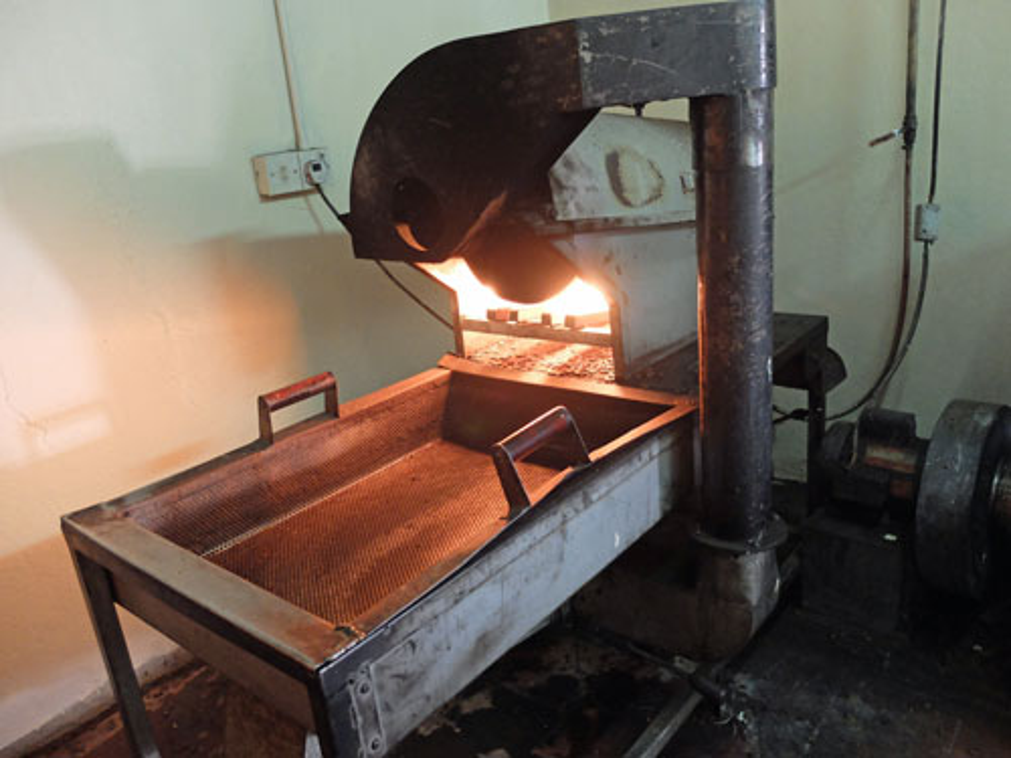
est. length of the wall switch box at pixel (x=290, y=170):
0.14 metres
